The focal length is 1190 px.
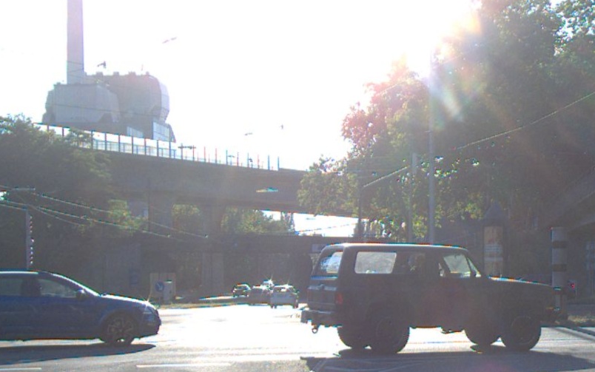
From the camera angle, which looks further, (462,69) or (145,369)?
(462,69)

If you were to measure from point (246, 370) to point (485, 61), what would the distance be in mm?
61434

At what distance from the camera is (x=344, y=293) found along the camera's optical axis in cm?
2142

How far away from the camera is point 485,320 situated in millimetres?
22188

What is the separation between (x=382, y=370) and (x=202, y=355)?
446 centimetres

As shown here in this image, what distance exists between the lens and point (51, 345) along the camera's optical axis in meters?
24.7

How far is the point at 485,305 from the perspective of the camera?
22698 millimetres

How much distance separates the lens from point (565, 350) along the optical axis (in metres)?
22.2

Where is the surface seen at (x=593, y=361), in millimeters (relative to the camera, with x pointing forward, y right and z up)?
(19436, 4935, -2782)

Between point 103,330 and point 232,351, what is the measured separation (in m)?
2.96

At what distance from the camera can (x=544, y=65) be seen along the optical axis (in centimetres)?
7629

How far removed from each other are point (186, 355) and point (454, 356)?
4.79 metres

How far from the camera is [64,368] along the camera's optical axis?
62.2 ft

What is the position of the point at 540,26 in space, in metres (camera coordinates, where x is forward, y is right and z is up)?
(76.87, 15.67, 9.86)

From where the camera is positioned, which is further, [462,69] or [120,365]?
[462,69]

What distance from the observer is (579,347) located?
75.8 ft

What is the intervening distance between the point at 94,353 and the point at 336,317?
4609mm

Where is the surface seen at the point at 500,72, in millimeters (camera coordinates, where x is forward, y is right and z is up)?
(77178, 13133, 7026)

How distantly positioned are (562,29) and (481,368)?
6295cm

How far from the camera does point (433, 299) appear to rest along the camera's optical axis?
21781 millimetres
